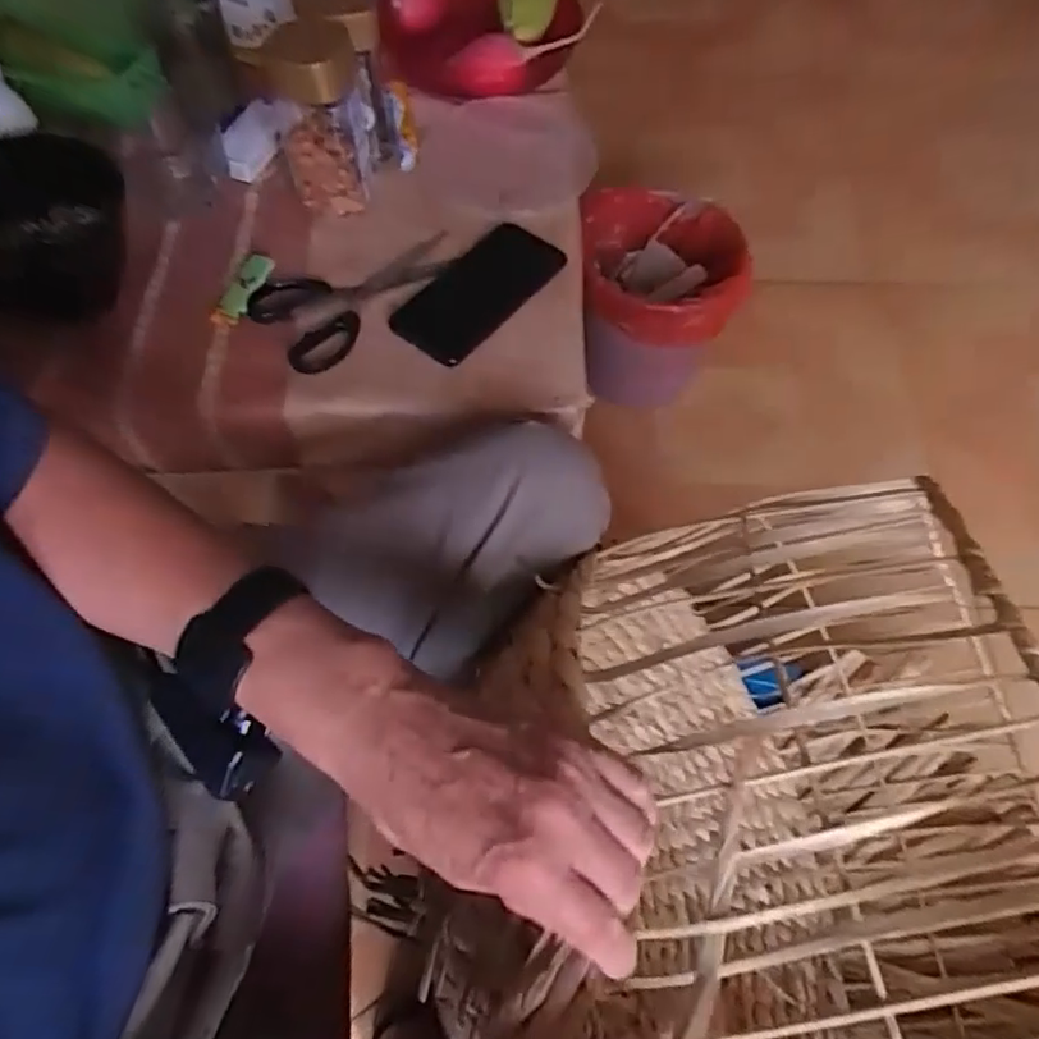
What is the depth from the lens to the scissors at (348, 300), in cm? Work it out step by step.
Edge pixels: (248, 318), (447, 262)
True size across the view ≈ 18.3 cm
Size in the image = √((447 - 248)² + (318 - 262)²) = 207 px
Focal length ≈ 740 px
Distance from the camera = focal length · true size / size in the image = 740 · 18.3 / 207 = 65.4 cm
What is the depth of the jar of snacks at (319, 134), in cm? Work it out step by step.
Edge pixels: (279, 25), (360, 210)
True size across the view ≈ 17.9 cm
Size in the image = √((360 - 279)² + (210 - 25)²) = 202 px
Distance from the camera = focal length · true size / size in the image = 740 · 17.9 / 202 = 65.6 cm
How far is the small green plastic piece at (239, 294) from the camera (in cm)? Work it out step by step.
Edge pixels: (263, 255), (222, 325)
True size across the view ≈ 7.0 cm
Size in the image = √((263 - 222)² + (325 - 255)²) = 81 px
Distance from the camera = focal length · true size / size in the image = 740 · 7.0 / 81 = 64.0 cm
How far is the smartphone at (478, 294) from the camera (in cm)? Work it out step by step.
Edge pixels: (417, 349), (540, 237)
True size across the view ≈ 14.7 cm
Size in the image = √((540 - 417)² + (349 - 237)²) = 166 px
Distance from the camera = focal length · true size / size in the image = 740 · 14.7 / 166 = 65.5 cm
